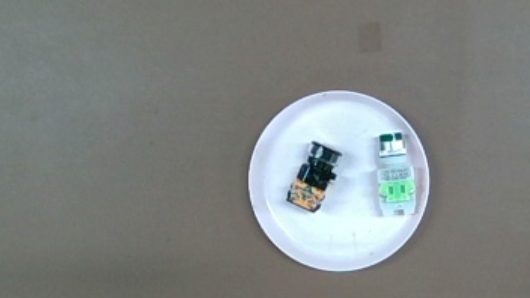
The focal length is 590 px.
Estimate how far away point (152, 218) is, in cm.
61.9
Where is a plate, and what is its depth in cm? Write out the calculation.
Pixel: (339, 238)
Edge pixels: (249, 180), (428, 180)
Size in pixels = 428 − 249 = 179 px
Actual size ≈ 18.4 cm
Depth = focal length × actual size ÷ size in pixels = 590 × 18.4 ÷ 179 = 60.6 cm
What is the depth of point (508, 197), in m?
0.610
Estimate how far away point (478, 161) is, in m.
0.606
